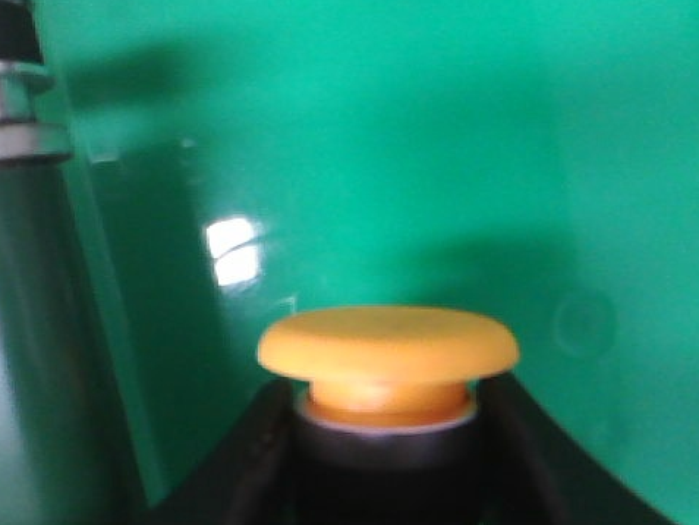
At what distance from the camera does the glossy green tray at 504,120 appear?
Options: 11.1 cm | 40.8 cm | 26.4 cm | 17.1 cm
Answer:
17.1 cm
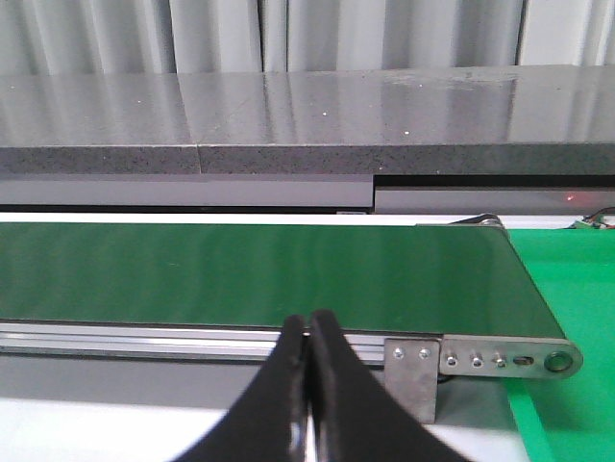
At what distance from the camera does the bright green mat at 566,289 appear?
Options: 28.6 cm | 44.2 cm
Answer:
44.2 cm
